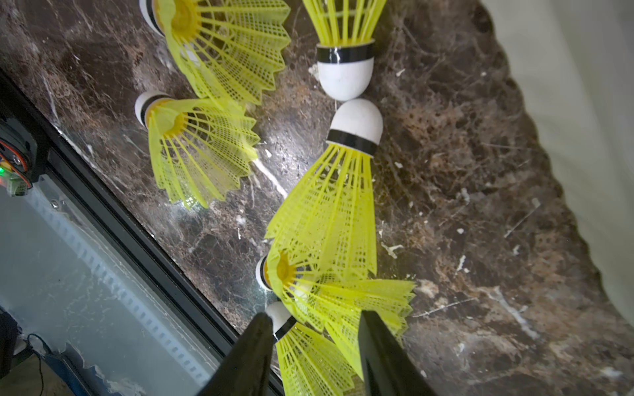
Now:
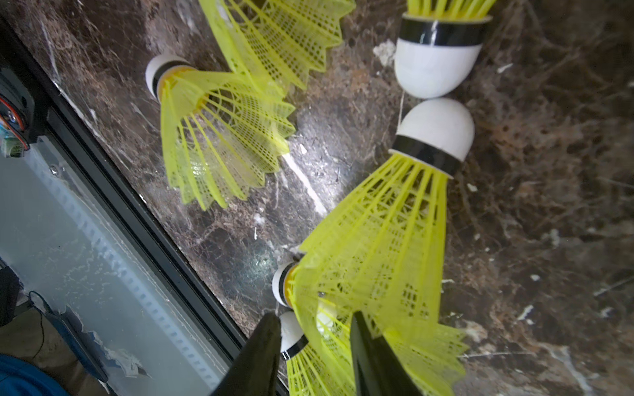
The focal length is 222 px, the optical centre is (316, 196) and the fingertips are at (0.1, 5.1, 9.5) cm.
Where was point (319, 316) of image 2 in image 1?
[296, 292]
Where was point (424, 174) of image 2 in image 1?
[354, 157]
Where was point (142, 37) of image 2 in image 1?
[130, 79]
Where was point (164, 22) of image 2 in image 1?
[148, 66]
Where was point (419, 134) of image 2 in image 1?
[341, 126]
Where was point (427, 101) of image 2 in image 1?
[346, 102]
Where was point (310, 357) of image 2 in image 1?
[295, 336]
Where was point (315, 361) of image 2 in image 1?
[300, 338]
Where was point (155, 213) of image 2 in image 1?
[149, 230]
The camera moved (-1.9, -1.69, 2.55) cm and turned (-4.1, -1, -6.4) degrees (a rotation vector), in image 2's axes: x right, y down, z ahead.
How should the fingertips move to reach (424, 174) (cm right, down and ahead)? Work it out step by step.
In image 1: (354, 157)
Lens distortion: small
With the camera's turn undone = (354, 157) rotated by (4.1, 1, 6.4) degrees = (364, 145)
Shift in x = 364 − 424 = -60 px
Pixels from centre = 364 − 316 = 48 px
Depth = (focal length × move right − pixels from centre × move ahead) / shift = (222 × (-1.9) − 48 × 2.55) / (-60) = (-421.8 − 122.4) / (-60) = -544.2 / (-60) = 9.1 cm
Right of the camera = (x − centre x) × depth / focal length = (424 − 316) × 9.1 / 222 = 4.4 cm
Down from the camera = (y − centre y) × depth / focal length = (174 − 196) × 9.1 / 222 = -0.9 cm
Offset = (right, down, depth) − fingertips = (4.4, -0.9, 9.1) − (0.1, 5.1, 9.5) = (4.3, -6.0, -0.4) cm
Is that point where the fingertips would close? no
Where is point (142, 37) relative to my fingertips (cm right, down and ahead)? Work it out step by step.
In image 1: (130, 79)
Lens distortion: small
With the camera's turn undone = (130, 79) rotated by (4.1, 1, 6.4) degrees = (144, 39)
Shift in x = 144 − 142 = 2 px, too small to triangulate
Estimated depth ≈ 13.7 cm
Right of the camera ≈ -10.8 cm
Down from the camera ≈ -9.2 cm
Offset = (right, down, depth) − fingertips = (-10.8, -9.2, 13.7) − (0.1, 5.1, 9.5) = (-10.9, -14.3, 4.2) cm
Is that point where the fingertips would close? no
